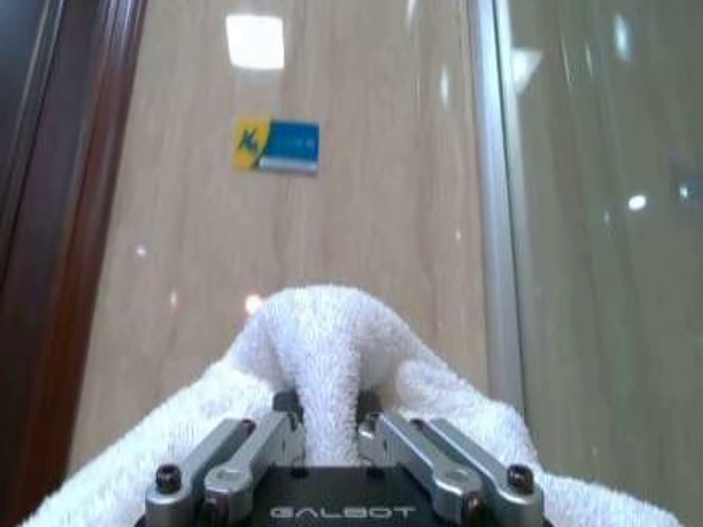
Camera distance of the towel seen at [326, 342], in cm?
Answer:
About 19.6cm.
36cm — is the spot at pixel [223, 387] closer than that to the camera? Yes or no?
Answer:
Yes.
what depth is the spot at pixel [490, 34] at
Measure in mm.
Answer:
About 815mm.
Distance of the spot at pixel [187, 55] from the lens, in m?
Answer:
About 0.776m.
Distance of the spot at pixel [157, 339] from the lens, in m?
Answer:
About 0.650m.
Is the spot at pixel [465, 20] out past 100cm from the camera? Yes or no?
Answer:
No.
